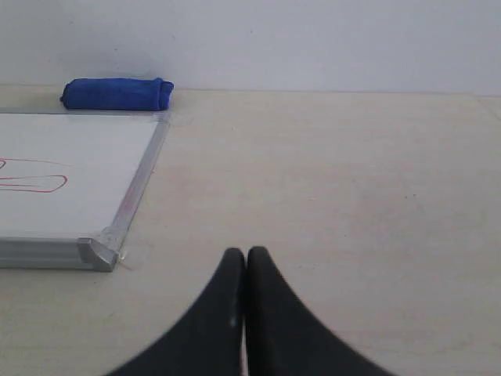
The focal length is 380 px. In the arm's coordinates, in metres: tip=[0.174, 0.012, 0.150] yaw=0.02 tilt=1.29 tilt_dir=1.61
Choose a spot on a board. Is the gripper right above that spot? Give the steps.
Board: pixel (71, 180)
Going straight down, the gripper lands: below the image
Error right in the image ≈ -0.204 m
Error up in the image ≈ 0.271 m
Image right, in the arm's axes = (cos(yaw), sin(yaw)) = (cos(0.02), sin(0.02)) = (1.000, 0.020)
Image up, in the arm's axes = (-sin(yaw), cos(yaw)) = (-0.020, 1.000)
Move = error right × image right + error up × image up = -0.204 × (1.000, 0.020) + 0.271 × (-0.020, 1.000) = (-0.209, 0.267) m
New position = tip + move = (0.174, 0.012) + (-0.209, 0.267) = (-0.035, 0.279) m
Distance to move = √((-0.209)² + 0.267²) = 0.339 m
Lined up (within 0.02 m)? 0.339 ≥ 0.02, so no
